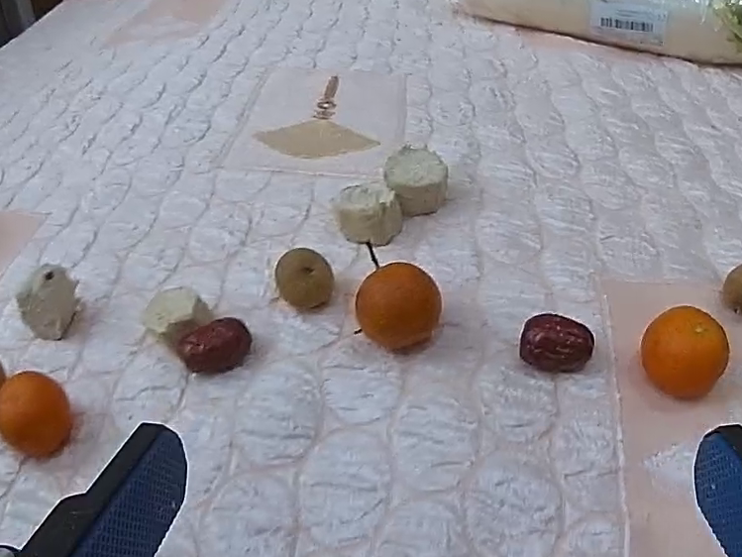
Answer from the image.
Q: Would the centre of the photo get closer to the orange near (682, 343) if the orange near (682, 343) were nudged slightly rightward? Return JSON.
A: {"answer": "no"}
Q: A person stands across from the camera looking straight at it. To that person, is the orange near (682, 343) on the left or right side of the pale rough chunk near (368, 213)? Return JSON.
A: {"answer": "left"}
